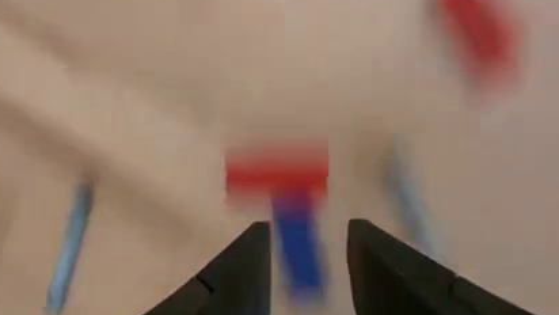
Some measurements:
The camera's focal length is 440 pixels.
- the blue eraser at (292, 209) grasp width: 2.0 cm
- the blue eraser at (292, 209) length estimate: 5.3 cm
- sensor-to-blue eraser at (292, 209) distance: 21.9 cm
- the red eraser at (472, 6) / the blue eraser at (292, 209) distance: 12.2 cm
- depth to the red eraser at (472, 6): 18.5 cm
